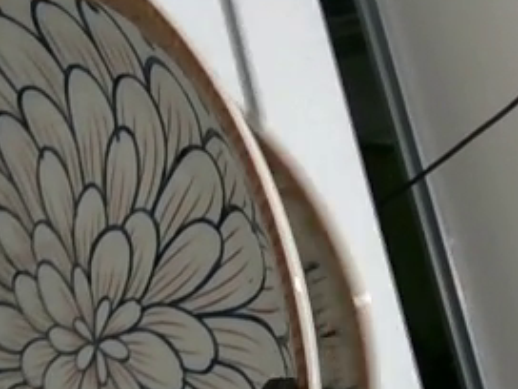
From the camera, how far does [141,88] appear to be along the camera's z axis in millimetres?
194

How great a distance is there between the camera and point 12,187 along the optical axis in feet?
0.744

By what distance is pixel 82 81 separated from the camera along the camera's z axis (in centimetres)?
20.5

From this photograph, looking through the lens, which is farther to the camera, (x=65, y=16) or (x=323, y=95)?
(x=323, y=95)

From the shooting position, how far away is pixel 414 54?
2.734 feet

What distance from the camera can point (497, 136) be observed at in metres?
0.770

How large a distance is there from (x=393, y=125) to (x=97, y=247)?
0.658 metres

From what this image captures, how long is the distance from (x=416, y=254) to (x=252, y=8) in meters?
0.358

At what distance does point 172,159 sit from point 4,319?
8.5cm

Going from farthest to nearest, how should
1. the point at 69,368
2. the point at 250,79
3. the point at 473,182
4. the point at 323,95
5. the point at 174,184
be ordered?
the point at 473,182
the point at 323,95
the point at 250,79
the point at 69,368
the point at 174,184

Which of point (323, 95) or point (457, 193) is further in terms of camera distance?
point (457, 193)

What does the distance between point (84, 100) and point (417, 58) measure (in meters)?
0.672

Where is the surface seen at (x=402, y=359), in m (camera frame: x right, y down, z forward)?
(0.117, 0.134, 0.594)

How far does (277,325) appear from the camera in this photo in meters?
0.178

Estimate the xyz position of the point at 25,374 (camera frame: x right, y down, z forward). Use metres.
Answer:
(-0.072, 0.056, 0.232)

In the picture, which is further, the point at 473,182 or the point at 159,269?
the point at 473,182

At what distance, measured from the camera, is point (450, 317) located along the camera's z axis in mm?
790

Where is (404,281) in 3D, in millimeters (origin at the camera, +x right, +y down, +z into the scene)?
(165, 98, 835)

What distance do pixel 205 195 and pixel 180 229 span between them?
0.044 ft

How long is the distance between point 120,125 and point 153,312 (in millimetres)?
50

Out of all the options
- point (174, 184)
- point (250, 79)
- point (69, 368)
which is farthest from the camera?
point (250, 79)

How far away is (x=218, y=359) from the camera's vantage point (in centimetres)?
19.0

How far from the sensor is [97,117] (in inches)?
8.10
